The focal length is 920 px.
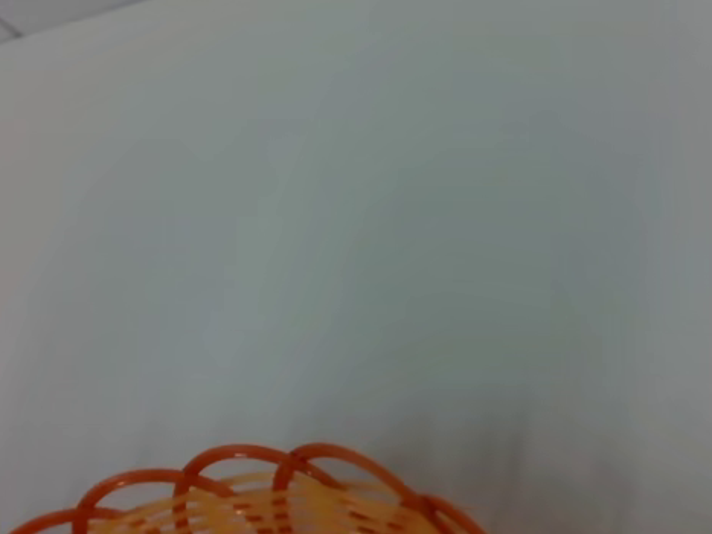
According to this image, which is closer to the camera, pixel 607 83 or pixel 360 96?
pixel 607 83

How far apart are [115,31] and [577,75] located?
0.842 ft

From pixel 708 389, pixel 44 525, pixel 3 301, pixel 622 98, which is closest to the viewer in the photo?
pixel 708 389

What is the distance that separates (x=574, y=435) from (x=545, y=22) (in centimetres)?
14.5

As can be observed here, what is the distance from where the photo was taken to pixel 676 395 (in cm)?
23.4

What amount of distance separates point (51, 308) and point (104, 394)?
0.201ft

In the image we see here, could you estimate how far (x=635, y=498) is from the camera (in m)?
0.23

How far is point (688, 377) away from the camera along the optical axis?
23.5cm

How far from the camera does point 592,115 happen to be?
0.29 m

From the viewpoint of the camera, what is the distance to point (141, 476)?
318mm

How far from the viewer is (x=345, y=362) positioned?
0.29m

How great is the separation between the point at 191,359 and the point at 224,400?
0.03 meters

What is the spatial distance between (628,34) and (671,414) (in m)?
0.12

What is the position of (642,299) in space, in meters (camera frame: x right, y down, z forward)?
(0.078, 0.009, 0.250)

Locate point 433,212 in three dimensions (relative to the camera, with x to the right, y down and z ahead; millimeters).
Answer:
(26, -18, 303)

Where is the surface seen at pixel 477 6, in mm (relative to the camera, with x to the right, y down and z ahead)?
(44, -93, 334)

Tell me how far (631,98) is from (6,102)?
339 millimetres

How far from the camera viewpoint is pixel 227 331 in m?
0.33

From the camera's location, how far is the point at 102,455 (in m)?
0.34

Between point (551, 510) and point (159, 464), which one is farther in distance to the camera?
point (159, 464)

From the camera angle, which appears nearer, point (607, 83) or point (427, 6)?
point (607, 83)

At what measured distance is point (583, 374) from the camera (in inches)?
9.85

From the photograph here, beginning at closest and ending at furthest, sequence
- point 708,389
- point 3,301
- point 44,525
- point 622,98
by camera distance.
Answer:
1. point 708,389
2. point 622,98
3. point 44,525
4. point 3,301
